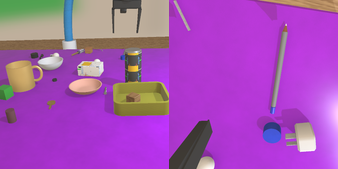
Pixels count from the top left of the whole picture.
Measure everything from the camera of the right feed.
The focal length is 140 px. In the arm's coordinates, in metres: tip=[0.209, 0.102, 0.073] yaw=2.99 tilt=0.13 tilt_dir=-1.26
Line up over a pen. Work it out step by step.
Pen: at (279, 69)
Spot straight below the gripper: (281, 77)
Error right in the picture: about -0.004 m
Error up in the picture: about 0.014 m
Picture right, in the arm's axes = (cos(yaw), sin(yaw)) = (cos(2.99), sin(2.99)) = (-0.989, 0.151)
Picture up, in the arm's axes = (-sin(yaw), cos(yaw)) = (-0.151, -0.989)
Move = error right * picture right + error up * picture up = -0.004 * (-0.989, 0.151) + 0.014 * (-0.151, -0.989) = (0.002, -0.014) m
New position = tip + move = (0.209, 0.102) + (0.002, -0.014) = (0.211, 0.088) m
Distance to move = sqrt(0.002^2 + (-0.014)^2) = 0.014 m
Lined up before the move (within 0.02 m)? 0.014 < 0.02, so yes
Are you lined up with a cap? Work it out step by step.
Cap: at (271, 132)
Spot straight below the gripper: (281, 77)
Error right in the picture: about -0.012 m
Error up in the picture: about -0.084 m
Picture right, in the arm's axes = (cos(yaw), sin(yaw)) = (cos(2.99), sin(2.99)) = (-0.989, 0.151)
Picture up, in the arm's axes = (-sin(yaw), cos(yaw)) = (-0.151, -0.989)
Move = error right * picture right + error up * picture up = -0.012 * (-0.989, 0.151) + (-0.084) * (-0.151, -0.989) = (0.025, 0.081) m
New position = tip + move = (0.209, 0.102) + (0.025, 0.081) = (0.234, 0.183) m
Distance to move = sqrt(0.025^2 + 0.081^2) = 0.085 m
Lined up (within 0.02 m)? 0.085 >= 0.02, so no
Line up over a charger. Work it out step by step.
Charger: at (302, 137)
Spot straight below the gripper: (281, 77)
Error right in the picture: about 0.030 m
Error up in the picture: about -0.074 m
Picture right, in the arm's axes = (cos(yaw), sin(yaw)) = (cos(2.99), sin(2.99)) = (-0.989, 0.151)
Picture up, in the arm's axes = (-sin(yaw), cos(yaw)) = (-0.151, -0.989)
Move = error right * picture right + error up * picture up = 0.030 * (-0.989, 0.151) + (-0.074) * (-0.151, -0.989) = (-0.018, 0.078) m
New position = tip + move = (0.209, 0.102) + (-0.018, 0.078) = (0.191, 0.180) m
Distance to move = sqrt((-0.018)^2 + 0.078^2) = 0.080 m
Lined up before the move (within 0.02 m)? 0.080 >= 0.02, so no
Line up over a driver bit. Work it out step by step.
Driver bit: at (181, 15)
Spot straight below the gripper: (281, 77)
Error right in the picture: about -0.123 m
Error up in the picture: about 0.079 m
Picture right, in the arm's axes = (cos(yaw), sin(yaw)) = (cos(2.99), sin(2.99)) = (-0.989, 0.151)
Picture up, in the arm's axes = (-sin(yaw), cos(yaw)) = (-0.151, -0.989)
Move = error right * picture right + error up * picture up = -0.123 * (-0.989, 0.151) + 0.079 * (-0.151, -0.989) = (0.110, -0.097) m
New position = tip + move = (0.209, 0.102) + (0.110, -0.097) = (0.319, 0.005) m
Distance to move = sqrt(0.110^2 + (-0.097)^2) = 0.147 m
Lined up before the move (within 0.02 m)? 0.147 >= 0.02, so no
